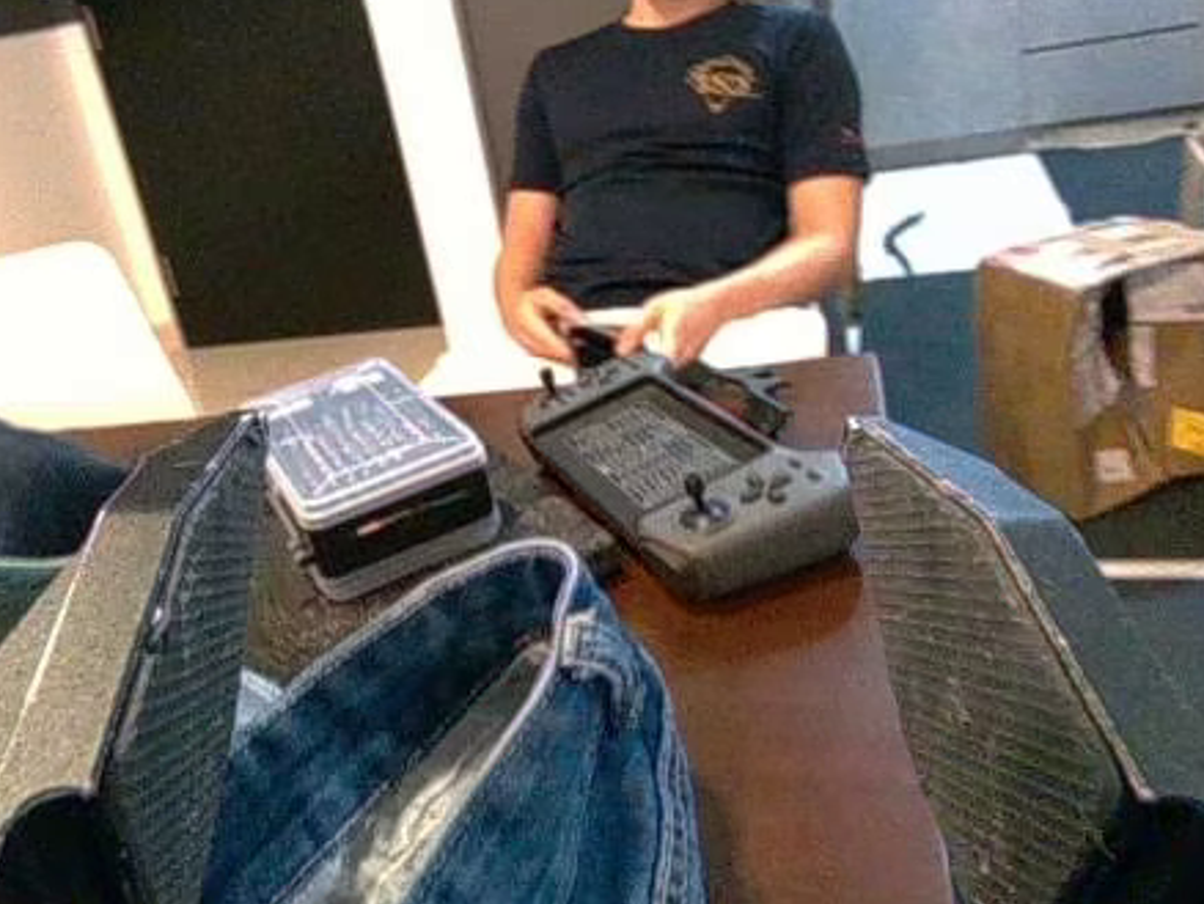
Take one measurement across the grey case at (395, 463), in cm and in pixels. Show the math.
Real size: about 9.2 cm
Edges: (281, 511), (475, 431)
Apparent size = sqrt((475 - 281)^2 + (511 - 431)^2) = 210 px
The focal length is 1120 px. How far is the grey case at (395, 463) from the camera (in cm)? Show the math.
Depth = focal length * real size / apparent size = 1120 * 9.2 / 210 = 49.1 cm
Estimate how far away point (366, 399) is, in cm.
57.3
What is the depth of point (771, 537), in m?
0.435
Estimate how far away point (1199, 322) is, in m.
1.385
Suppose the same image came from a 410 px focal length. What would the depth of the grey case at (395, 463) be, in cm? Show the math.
Depth = focal length * real size / apparent size = 410 * 9.2 / 210 = 18.0 cm
